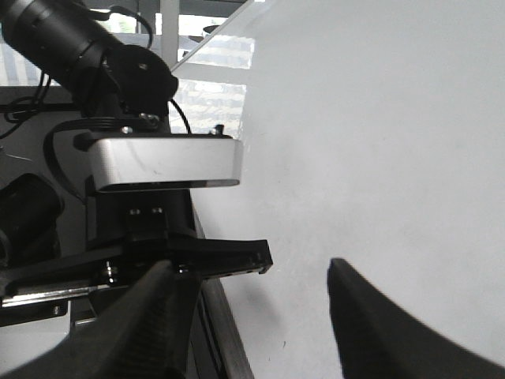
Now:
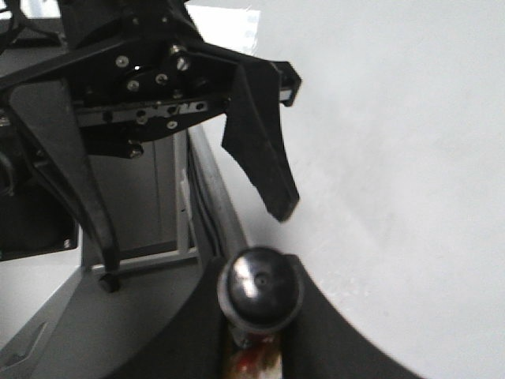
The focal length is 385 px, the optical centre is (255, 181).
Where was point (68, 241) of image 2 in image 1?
[57, 307]
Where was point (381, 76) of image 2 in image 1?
[354, 165]
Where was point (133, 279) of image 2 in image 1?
hidden
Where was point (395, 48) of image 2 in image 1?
[366, 140]
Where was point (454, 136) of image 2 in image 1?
[415, 227]
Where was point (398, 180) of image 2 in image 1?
[368, 264]
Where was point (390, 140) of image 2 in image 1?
[361, 226]
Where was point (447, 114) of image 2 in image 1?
[410, 206]
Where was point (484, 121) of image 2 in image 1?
[440, 215]
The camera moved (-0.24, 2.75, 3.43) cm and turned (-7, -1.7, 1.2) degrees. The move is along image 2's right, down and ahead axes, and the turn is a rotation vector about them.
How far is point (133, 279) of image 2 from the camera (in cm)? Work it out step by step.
In image 1: hidden, so can't triangulate
Depth by eye ≈ 133.1 cm
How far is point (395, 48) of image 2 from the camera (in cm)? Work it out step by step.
In image 1: (366, 140)
Lens distortion: small
Corrected for the turn = (366, 140) rotated by (7, 1.7, -1.2) degrees = (380, 88)
Shift in y = 88 − 48 = 40 px
Pixels from centre = 88 − 181 = -93 px
Depth = (focal length × move down − pixels from centre × move ahead) / shift = (385 × 2.75 − (-93) × 3.43) / 40 = (1058.75 − (-318.99)) / 40 = 1377.74 / 40 = 34.4 cm
